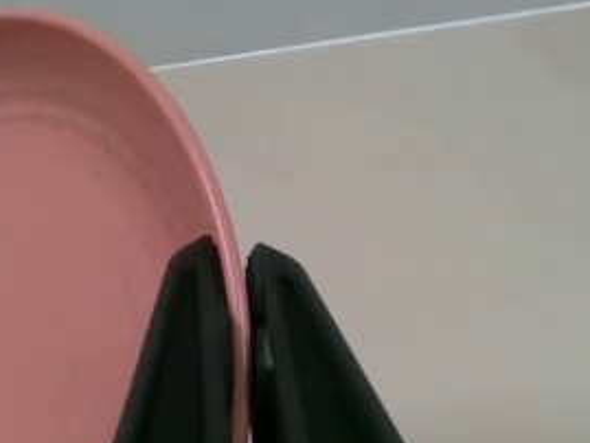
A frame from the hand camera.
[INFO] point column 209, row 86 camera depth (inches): 25.0
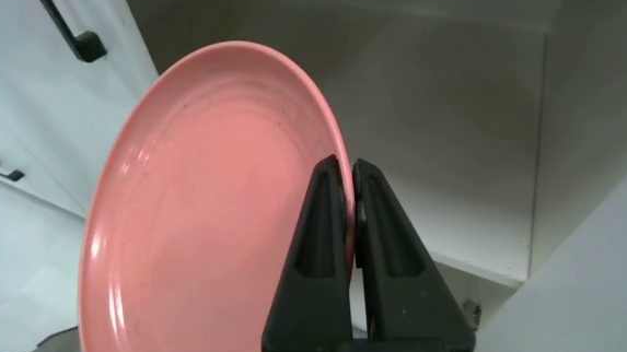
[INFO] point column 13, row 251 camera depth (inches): 34.3
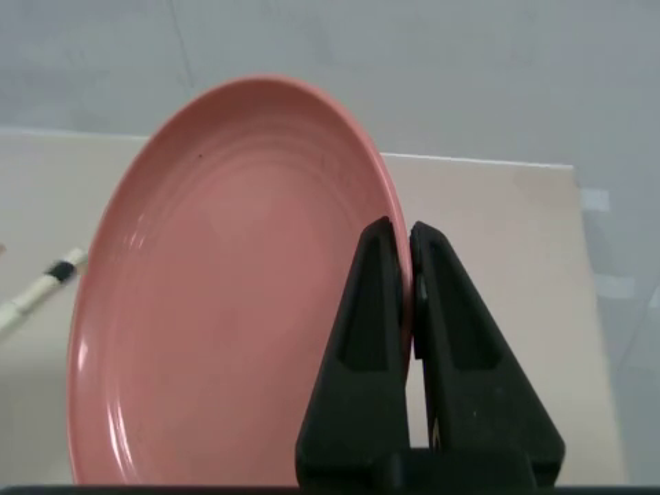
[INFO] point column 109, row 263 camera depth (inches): 7.7
